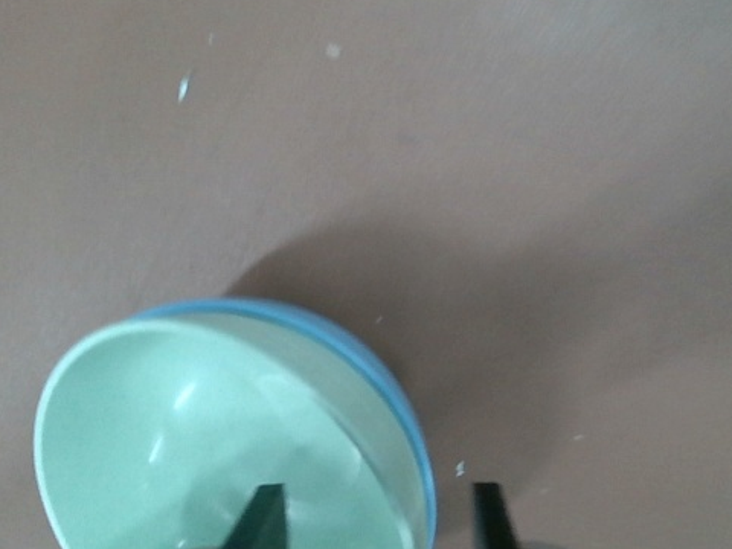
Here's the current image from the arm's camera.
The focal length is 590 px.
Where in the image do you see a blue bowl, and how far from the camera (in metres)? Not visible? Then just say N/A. (386, 377), 0.191m
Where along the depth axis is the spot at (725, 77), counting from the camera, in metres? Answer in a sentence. I'd estimate 0.176m.
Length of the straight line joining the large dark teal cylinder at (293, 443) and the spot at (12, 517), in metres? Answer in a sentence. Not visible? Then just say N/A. N/A
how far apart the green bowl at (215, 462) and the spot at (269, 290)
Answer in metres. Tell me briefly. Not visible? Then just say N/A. Around 0.067m, point to point.
